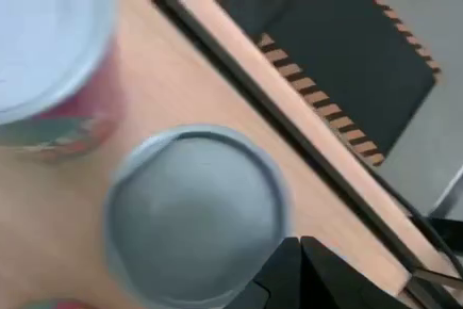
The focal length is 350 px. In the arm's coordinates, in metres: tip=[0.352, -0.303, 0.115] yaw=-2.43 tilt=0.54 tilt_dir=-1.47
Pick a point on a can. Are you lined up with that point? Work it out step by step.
Can: at (21, 92)
Going straight down, the gripper lands at: (240, 239)
Error right in the picture ~ -0.072 m
Error up in the picture ~ 0.037 m
Picture right, in the arm's axes = (cos(yaw), sin(yaw)) = (cos(-2.43), sin(-2.43)) = (-0.757, -0.653)
Picture up, in the arm's axes = (-sin(yaw), cos(yaw)) = (0.653, -0.757)
Move = error right * picture right + error up * picture up = -0.072 * (-0.757, -0.653) + 0.037 * (0.653, -0.757) = (0.079, 0.019) m
Goal = tip + move = (0.352, -0.303) + (0.079, 0.019) = (0.431, -0.284) m
Distance to move = sqrt(0.079**2 + 0.019**2) = 0.081 m
Lined up (within 0.02 m)? 0.081 >= 0.02, so no
